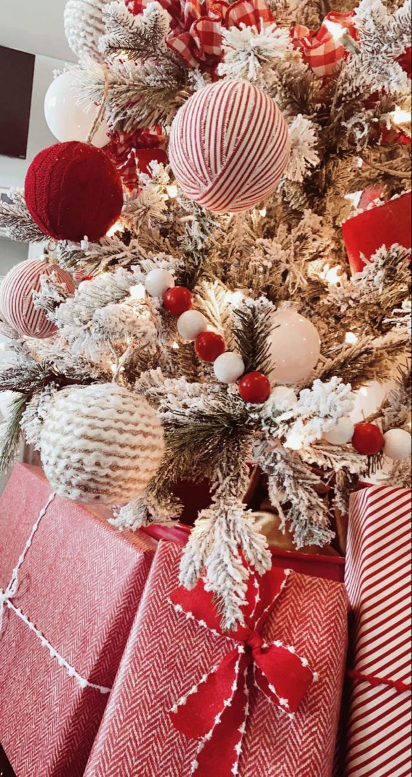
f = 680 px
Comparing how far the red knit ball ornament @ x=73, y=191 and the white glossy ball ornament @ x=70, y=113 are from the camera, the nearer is the red knit ball ornament.
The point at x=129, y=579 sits 70 cm from the camera.
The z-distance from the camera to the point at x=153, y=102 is 71 cm.
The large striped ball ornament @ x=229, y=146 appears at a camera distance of 55 cm.
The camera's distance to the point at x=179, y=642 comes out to 63 cm.
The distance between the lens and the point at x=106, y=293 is 62 cm.
